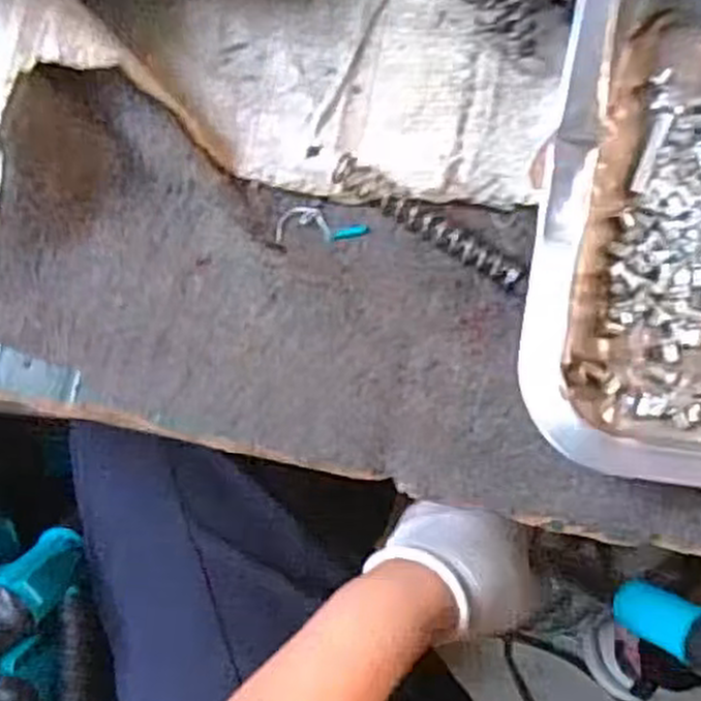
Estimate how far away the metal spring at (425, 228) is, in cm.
29.3
